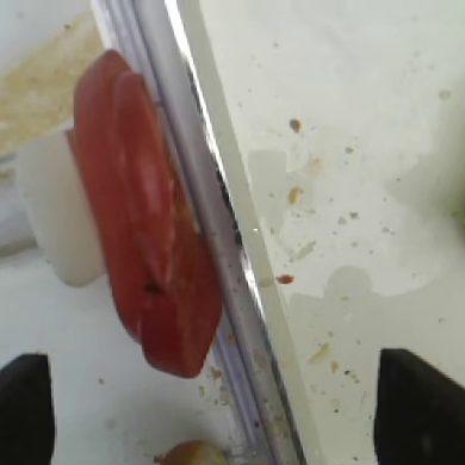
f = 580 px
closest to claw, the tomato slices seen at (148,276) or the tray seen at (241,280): the tomato slices
